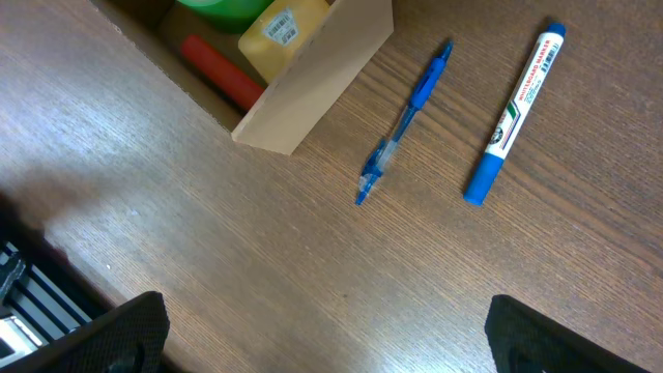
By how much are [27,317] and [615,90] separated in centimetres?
55.9

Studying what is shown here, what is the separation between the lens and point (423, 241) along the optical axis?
26.8 centimetres

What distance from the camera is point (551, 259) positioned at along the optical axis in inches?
9.75

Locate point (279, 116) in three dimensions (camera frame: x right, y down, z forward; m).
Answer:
(-0.032, -0.045, 0.217)

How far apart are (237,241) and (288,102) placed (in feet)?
0.49

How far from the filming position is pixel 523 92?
0.784 ft

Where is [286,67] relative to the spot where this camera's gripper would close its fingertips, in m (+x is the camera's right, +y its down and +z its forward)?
(-0.023, -0.100, 0.091)

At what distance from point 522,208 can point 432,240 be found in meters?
0.07

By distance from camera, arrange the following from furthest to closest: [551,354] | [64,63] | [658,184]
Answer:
[64,63] > [658,184] > [551,354]

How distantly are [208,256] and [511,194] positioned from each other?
0.864 ft

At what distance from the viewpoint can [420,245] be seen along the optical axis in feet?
0.88

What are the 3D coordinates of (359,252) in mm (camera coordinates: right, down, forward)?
(26, 55, 280)

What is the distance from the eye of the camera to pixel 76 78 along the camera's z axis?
1.135 feet

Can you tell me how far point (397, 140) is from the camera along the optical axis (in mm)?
268

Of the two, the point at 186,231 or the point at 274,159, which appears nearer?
the point at 274,159

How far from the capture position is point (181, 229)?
1.045 ft

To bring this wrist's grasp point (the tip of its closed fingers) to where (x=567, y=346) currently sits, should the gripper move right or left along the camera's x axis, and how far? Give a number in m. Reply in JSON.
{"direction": "right", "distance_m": 0.047}

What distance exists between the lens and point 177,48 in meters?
0.32

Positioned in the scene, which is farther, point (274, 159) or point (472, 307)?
point (274, 159)

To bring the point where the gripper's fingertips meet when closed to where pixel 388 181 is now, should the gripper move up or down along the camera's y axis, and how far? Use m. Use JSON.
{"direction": "up", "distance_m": 0.038}

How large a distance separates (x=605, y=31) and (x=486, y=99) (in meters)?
0.09

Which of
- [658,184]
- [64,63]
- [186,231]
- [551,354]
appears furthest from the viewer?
[64,63]

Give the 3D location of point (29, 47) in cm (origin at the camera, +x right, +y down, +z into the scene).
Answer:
(-32.3, -14.9, 36.0)

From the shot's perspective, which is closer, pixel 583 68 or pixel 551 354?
pixel 551 354

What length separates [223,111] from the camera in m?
0.23

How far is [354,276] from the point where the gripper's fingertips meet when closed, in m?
0.19

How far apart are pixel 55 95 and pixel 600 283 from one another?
1.724 feet
